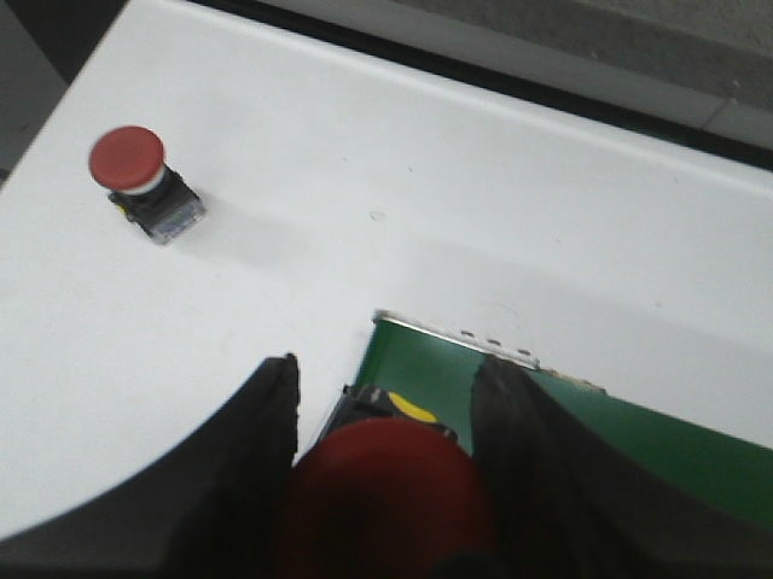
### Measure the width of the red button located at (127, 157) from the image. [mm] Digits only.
37

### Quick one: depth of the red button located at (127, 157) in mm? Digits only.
306

